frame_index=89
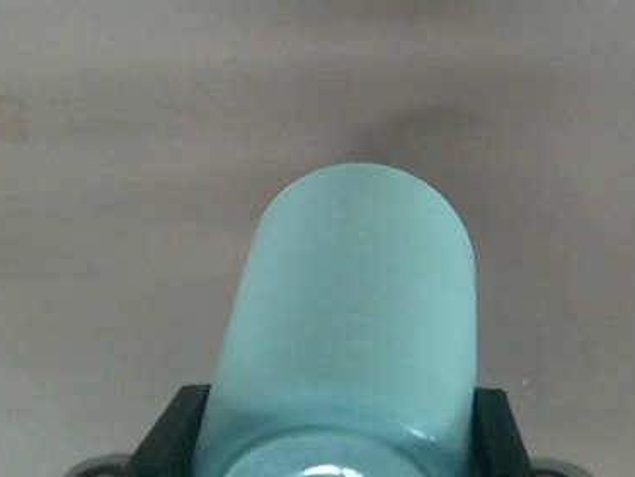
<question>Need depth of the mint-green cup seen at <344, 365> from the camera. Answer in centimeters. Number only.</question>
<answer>12.8</answer>
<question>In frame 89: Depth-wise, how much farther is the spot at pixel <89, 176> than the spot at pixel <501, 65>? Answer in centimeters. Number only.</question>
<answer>5.8</answer>
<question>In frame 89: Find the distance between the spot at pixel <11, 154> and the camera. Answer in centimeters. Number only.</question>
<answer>33.5</answer>
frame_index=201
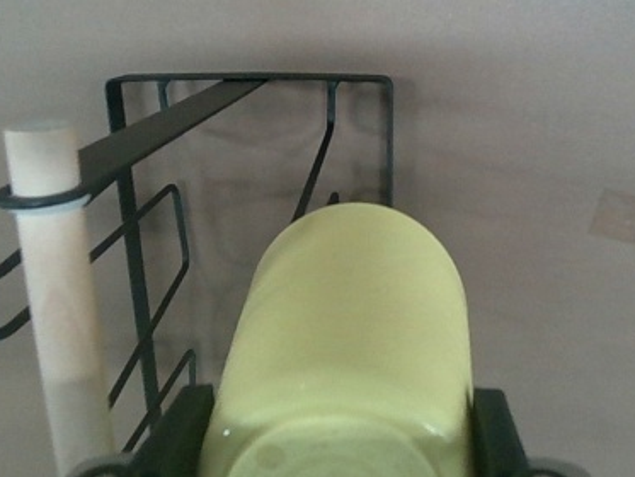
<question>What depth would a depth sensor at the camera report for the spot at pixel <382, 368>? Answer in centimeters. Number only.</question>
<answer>13.2</answer>
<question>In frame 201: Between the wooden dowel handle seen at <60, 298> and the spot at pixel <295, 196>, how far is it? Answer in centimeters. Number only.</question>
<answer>17.9</answer>
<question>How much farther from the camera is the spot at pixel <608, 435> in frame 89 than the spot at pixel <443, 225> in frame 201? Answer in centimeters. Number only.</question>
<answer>5.6</answer>
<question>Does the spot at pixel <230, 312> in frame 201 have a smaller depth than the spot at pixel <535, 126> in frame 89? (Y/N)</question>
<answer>N</answer>
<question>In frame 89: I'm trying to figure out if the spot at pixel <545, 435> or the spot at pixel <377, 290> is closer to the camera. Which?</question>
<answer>spot at pixel <377, 290></answer>
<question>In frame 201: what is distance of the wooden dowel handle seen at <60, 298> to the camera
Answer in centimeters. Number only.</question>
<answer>15.1</answer>
